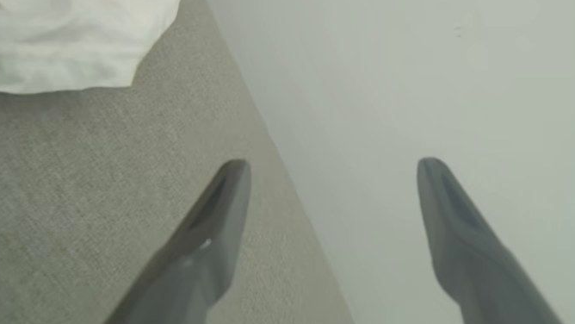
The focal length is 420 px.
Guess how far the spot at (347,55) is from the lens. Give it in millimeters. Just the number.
612

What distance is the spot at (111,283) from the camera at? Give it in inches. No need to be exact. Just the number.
8

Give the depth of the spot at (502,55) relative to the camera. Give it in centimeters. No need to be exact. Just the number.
56

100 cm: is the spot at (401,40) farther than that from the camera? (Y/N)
N

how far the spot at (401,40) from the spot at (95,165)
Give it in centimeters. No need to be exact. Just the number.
48

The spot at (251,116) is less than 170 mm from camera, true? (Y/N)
N

